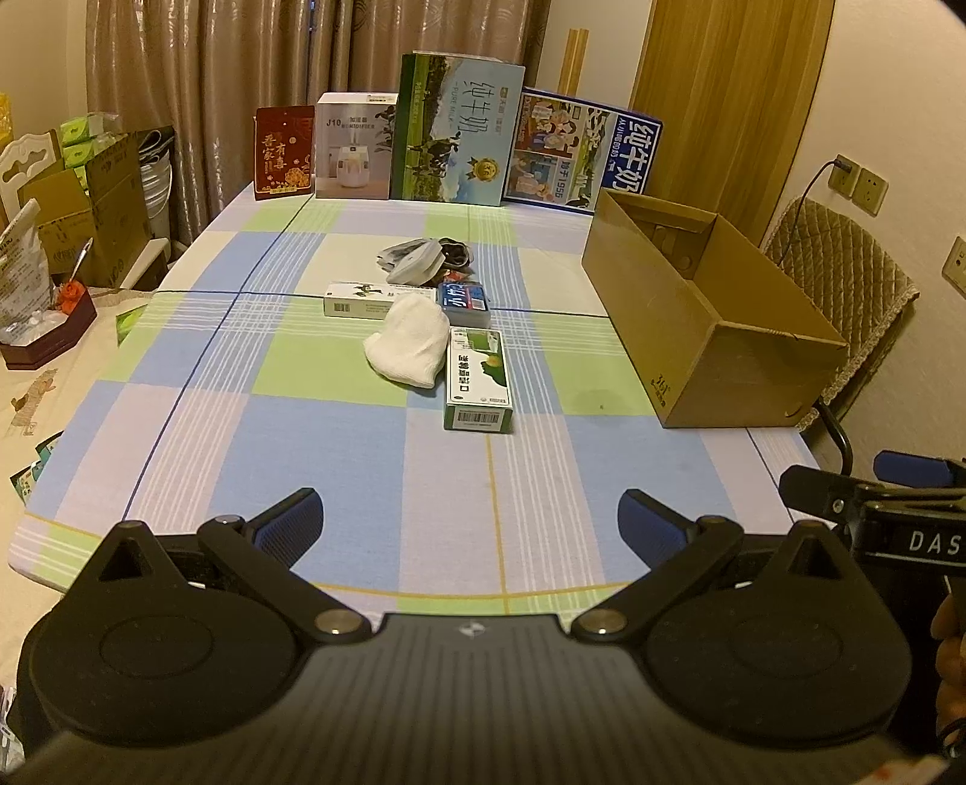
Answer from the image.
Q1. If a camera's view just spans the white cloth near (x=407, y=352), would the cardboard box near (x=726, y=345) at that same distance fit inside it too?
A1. no

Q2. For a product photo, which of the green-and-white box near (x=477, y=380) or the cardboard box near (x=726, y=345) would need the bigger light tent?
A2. the cardboard box

